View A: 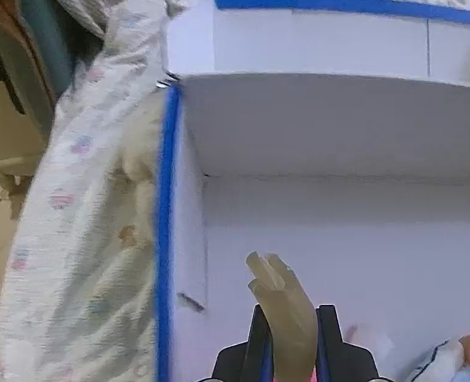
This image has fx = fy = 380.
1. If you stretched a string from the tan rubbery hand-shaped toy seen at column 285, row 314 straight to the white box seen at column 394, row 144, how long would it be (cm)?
19.0 centimeters
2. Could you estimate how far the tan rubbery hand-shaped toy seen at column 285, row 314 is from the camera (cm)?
10.3 centimeters
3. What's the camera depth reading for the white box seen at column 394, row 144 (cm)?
25.0 centimeters
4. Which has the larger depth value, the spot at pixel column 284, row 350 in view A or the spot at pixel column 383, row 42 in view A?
the spot at pixel column 383, row 42 in view A
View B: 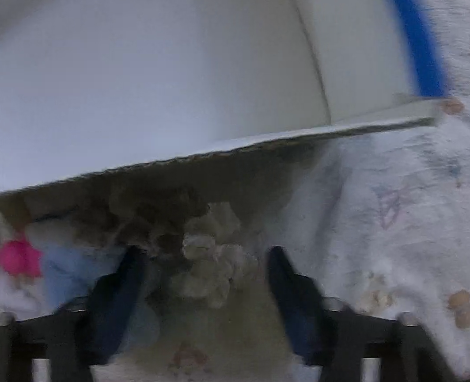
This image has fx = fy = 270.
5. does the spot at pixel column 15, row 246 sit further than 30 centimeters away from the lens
no
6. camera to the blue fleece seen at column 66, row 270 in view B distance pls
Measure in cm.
14.1 centimeters
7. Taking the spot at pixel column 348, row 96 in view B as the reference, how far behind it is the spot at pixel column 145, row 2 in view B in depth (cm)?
5.4 centimeters
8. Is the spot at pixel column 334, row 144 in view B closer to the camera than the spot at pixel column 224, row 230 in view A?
yes
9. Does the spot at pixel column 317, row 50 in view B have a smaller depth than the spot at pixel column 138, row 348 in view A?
yes
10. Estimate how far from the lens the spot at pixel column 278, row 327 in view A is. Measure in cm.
10.2 centimeters
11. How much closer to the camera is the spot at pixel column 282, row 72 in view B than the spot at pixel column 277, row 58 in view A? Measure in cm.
23.9 centimeters
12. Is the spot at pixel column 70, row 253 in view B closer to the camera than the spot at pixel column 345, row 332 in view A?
yes
